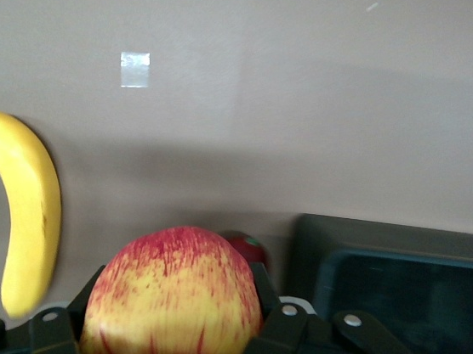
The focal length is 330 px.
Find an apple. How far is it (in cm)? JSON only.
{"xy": [175, 294], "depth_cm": 10.1}
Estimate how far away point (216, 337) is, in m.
0.094
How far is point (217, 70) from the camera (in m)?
0.290
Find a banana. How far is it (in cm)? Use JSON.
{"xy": [18, 154], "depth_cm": 26.3}
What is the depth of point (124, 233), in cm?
30.8
